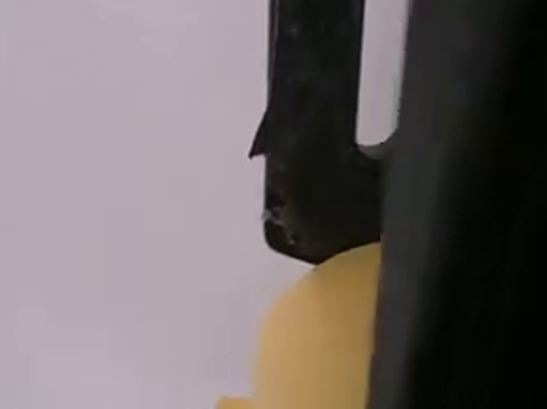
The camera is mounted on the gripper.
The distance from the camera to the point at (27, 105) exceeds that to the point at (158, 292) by 4.0 centimeters.
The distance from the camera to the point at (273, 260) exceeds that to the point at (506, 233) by 20.2 centimeters.
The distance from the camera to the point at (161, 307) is 23.8 centimeters.
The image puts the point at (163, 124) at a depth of 25.7 centimeters.
